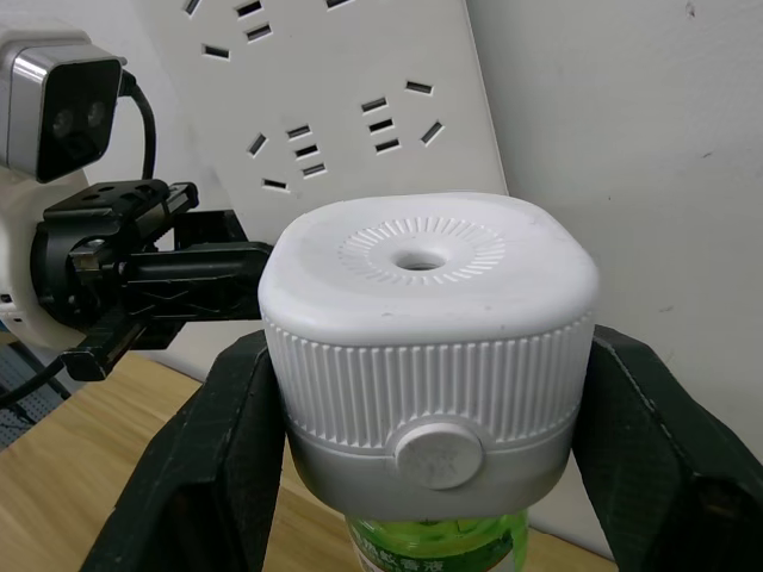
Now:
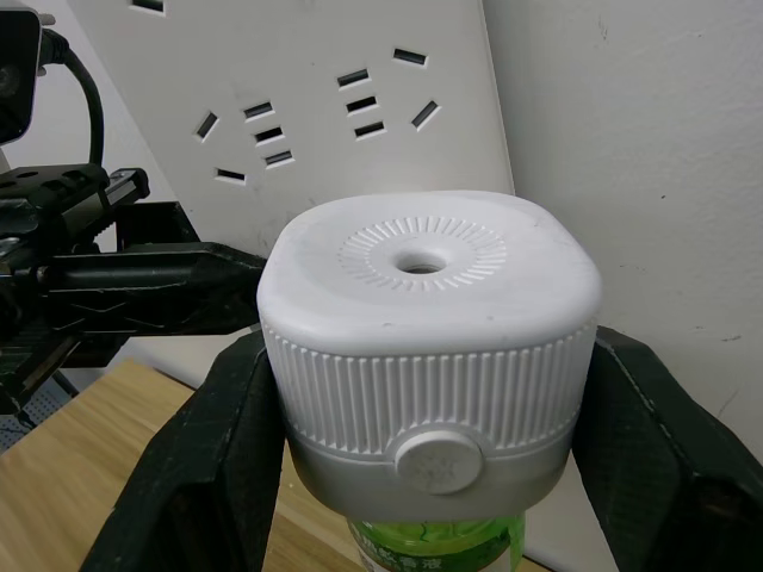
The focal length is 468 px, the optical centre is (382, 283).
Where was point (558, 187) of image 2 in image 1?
[539, 193]
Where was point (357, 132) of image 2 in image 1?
[377, 148]
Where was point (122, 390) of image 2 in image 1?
[128, 383]
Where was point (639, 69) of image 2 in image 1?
[601, 102]
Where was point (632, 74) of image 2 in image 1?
[595, 106]
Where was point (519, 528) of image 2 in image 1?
on the gripper
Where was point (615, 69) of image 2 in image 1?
[583, 102]
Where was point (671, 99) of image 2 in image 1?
[625, 126]
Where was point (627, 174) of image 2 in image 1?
[593, 183]
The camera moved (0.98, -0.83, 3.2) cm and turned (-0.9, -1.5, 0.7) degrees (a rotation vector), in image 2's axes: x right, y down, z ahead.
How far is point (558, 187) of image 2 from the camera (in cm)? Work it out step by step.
Match in image 1: (539, 193)
Lens distortion: small
With the camera's turn undone = (539, 193) rotated by (0.9, 1.5, -0.7) degrees = (552, 182)
Parallax in x = 552 − 558 = -6 px, too small to triangulate
Estimated depth ≈ 14.4 cm
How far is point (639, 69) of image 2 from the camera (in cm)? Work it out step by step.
Match in image 1: (601, 102)
Lens distortion: small
With the camera's turn undone = (601, 102) rotated by (0.9, 1.5, -0.7) degrees = (615, 88)
Parallax in x = 615 − 639 = -24 px
Pixels from centre = 615 − 382 = 233 px
Depth = (focal length × move right − pixels from centre × move ahead) / parallax = (468 × 0.98 − 233 × 3.2) / (-24) = (458.64 − 745.6) / (-24) = -286.96 / (-24) = 12.0 cm
